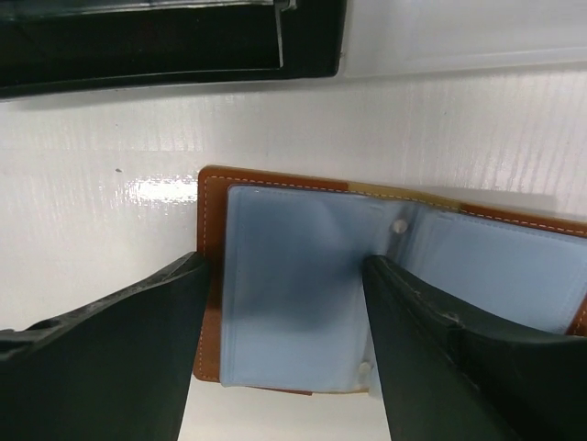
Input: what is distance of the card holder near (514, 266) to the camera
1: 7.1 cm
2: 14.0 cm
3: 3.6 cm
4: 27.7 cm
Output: 2
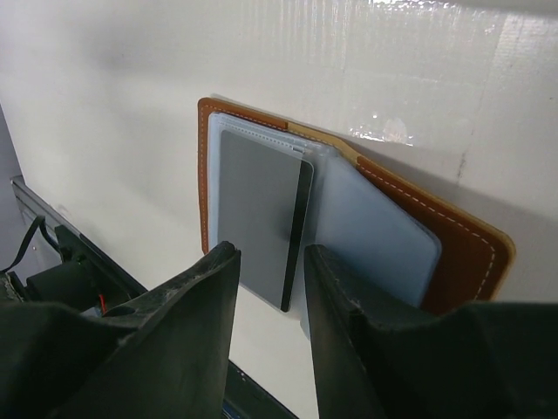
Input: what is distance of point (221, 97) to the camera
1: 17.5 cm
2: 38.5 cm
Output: 1
